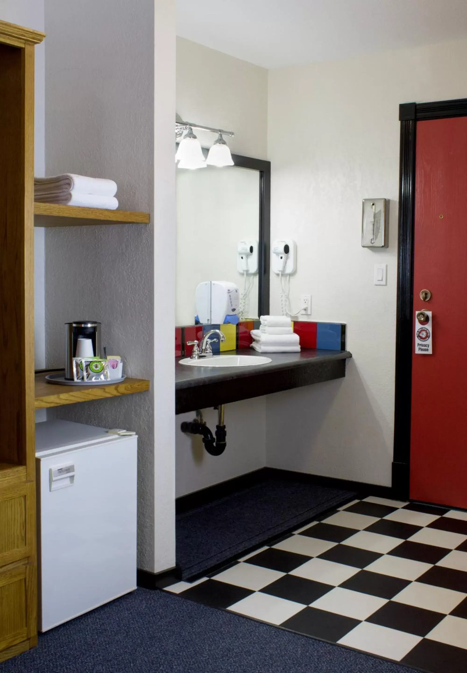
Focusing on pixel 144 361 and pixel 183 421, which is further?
pixel 183 421

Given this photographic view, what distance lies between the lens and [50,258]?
3.00 meters

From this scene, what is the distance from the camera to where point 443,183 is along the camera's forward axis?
3.74 metres

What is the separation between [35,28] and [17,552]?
1947 millimetres

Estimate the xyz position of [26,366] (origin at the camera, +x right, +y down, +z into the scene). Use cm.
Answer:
(-63, 9, 224)

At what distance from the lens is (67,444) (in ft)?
8.04

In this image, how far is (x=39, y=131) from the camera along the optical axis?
2934 millimetres

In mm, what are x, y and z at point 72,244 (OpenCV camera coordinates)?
(-639, -364, 2914)

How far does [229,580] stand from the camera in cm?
285

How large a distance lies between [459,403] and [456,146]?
130 centimetres

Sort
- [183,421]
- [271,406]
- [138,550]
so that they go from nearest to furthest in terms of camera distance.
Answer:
[138,550]
[183,421]
[271,406]

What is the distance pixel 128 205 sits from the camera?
2.70m

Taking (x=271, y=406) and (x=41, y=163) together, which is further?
(x=271, y=406)

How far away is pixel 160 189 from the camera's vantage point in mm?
2646

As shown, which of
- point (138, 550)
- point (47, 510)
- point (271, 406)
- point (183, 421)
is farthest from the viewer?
point (271, 406)

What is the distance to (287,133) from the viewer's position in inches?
165

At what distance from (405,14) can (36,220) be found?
6.28ft

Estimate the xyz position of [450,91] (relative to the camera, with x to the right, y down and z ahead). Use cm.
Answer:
(109, -123, 369)

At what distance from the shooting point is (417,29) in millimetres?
3479

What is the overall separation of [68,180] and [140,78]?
1.62 feet

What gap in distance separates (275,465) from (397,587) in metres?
1.60

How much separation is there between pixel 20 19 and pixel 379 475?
2809 mm

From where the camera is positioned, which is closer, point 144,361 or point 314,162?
point 144,361
